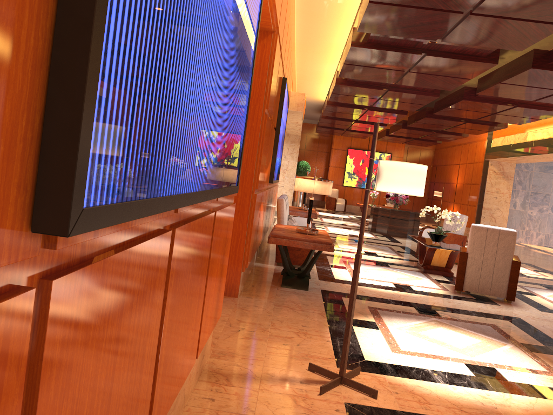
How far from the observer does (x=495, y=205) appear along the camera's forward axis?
54.8ft

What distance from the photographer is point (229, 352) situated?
3302 millimetres

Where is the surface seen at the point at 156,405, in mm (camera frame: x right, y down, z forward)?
(-413, 747, 1651)

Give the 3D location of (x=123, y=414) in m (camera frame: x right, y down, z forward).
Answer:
(-0.41, 0.60, 1.28)

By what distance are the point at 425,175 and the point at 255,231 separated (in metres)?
2.68

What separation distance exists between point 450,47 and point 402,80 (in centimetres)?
205

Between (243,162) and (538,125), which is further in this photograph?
(538,125)

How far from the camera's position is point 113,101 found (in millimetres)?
807

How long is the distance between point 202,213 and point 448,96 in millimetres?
9999

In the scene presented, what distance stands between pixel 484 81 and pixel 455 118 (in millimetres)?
4047

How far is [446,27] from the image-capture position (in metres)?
5.77

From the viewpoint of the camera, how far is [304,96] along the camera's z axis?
10810mm

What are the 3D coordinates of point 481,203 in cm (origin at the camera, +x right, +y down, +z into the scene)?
(724, 53, 1690)

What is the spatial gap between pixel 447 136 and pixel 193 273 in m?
15.6

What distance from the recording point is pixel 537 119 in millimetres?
10898

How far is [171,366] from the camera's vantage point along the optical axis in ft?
5.93

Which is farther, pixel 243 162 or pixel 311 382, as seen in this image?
pixel 243 162

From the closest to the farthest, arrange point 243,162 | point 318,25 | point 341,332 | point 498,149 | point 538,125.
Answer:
point 341,332 < point 243,162 < point 318,25 < point 538,125 < point 498,149

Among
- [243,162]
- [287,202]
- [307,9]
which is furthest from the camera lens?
[307,9]

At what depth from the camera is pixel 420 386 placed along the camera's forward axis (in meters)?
3.15

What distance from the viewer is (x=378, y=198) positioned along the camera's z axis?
2156 centimetres

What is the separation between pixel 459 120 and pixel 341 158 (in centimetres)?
910

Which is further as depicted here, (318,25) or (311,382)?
(318,25)
